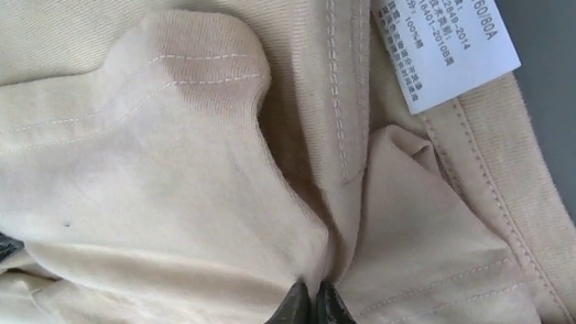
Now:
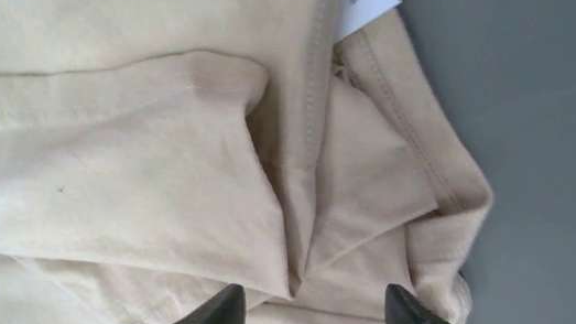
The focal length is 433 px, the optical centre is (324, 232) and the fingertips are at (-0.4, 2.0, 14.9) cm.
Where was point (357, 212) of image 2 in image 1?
[431, 316]
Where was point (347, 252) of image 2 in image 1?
out of view
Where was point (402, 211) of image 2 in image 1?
out of view
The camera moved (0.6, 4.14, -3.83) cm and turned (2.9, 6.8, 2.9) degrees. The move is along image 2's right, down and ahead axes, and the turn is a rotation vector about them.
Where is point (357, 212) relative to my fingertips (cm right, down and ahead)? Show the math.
Match in image 1: (431, 316)
Lens distortion: small
Without the rotation = (431, 316) rotated by (-2.9, -6.8, -2.9) degrees = (383, 333)
Parallax in y = 333 - 212 = 121 px
Pixels from centre = 333 - 232 = 101 px
Depth = (focal length * move down - pixels from centre * move ahead) / parallax = (433 * 4.14 - 101 * (-3.83)) / 121 = (1792.62 - (-386.83)) / 121 = 2179.45 / 121 = 18.0 cm
Right of the camera = (x - centre x) * depth / focal length = (357 - 324) * 18.0 / 433 = 1.4 cm
Down from the camera = (y - centre y) * depth / focal length = (212 - 232) * 18.0 / 433 = -0.8 cm
Offset = (right, down, depth) - fingertips = (1.4, -0.8, 18.0) - (-0.4, 2.0, 14.9) = (1.8, -2.8, 3.1) cm
Is that point where the fingertips would close? no
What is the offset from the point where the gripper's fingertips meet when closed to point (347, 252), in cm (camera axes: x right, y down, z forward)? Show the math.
Match in image 1: out of view, so can't triangulate
Depth ≈ 18.7 cm
Right of the camera = (x - centre x) * depth / focal length = (347 - 324) * 18.7 / 433 = 1.0 cm
Down from the camera = (y - centre y) * depth / focal length = (252 - 232) * 18.7 / 433 = 0.9 cm
Offset = (right, down, depth) - fingertips = (1.0, 0.9, 18.7) - (-0.4, 2.0, 14.9) = (1.4, -1.1, 3.8) cm
Is that point where the fingertips would close? no
